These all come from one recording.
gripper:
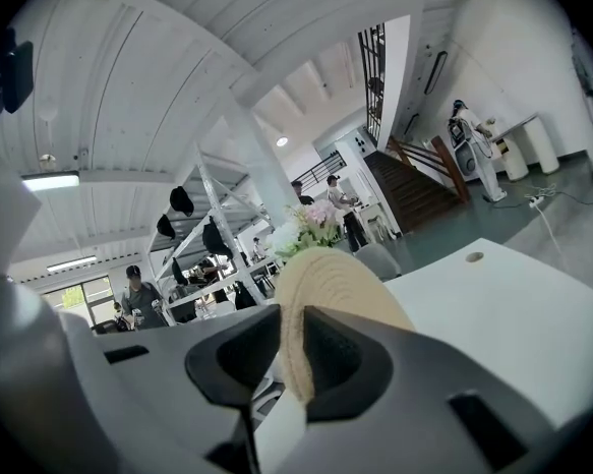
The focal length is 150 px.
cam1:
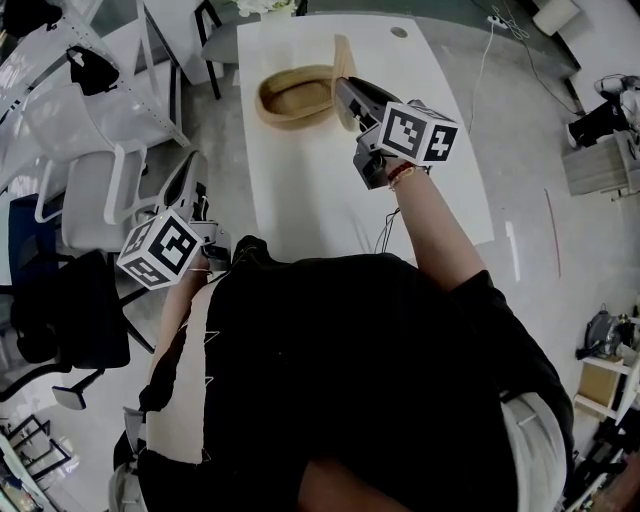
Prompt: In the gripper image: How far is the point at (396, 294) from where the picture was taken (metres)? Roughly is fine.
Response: About 0.4 metres from the camera.

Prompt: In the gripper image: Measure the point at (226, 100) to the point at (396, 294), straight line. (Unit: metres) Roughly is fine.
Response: About 2.1 metres.

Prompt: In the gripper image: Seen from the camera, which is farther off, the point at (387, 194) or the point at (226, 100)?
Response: I think the point at (387, 194).

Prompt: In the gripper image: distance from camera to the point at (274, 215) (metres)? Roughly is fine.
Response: It's roughly 1.2 metres from the lens.

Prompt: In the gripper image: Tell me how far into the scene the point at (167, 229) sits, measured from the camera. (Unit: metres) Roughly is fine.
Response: Around 1.1 metres.

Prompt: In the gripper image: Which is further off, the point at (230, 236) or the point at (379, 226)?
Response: It's the point at (379, 226).

